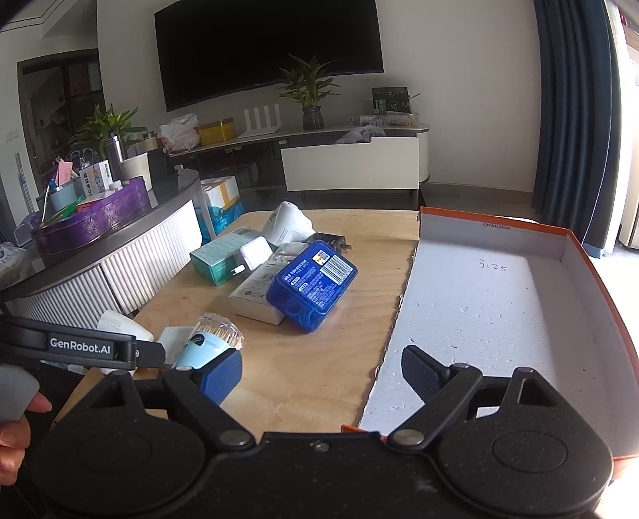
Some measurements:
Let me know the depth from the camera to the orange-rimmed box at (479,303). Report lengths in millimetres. 272 millimetres.
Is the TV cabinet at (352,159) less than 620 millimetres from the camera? No.
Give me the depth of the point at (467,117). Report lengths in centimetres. 124.8 centimetres.
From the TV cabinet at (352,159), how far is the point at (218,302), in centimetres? 101.0 centimetres.
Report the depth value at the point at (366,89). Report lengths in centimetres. 130.3 centimetres.
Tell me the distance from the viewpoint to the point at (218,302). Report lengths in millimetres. 316 millimetres.
